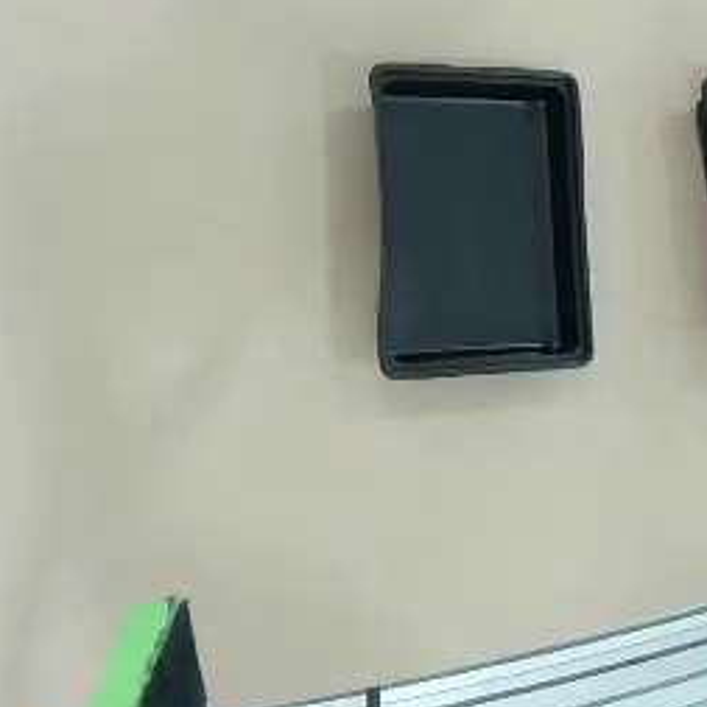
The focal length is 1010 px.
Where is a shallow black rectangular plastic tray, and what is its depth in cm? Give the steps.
Position in the image: (479, 143)
Opposite edges: (382, 222), (581, 216)
Span in pixels = √((581 - 382)² + (222 - 216)²) = 199 px
Physical span ≈ 12.7 cm
Depth = focal length × physical span / span in pixels = 1010 × 12.7 / 199 = 64.5 cm
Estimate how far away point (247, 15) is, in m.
0.598
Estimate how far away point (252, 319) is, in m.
0.594
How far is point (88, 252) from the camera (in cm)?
56.3
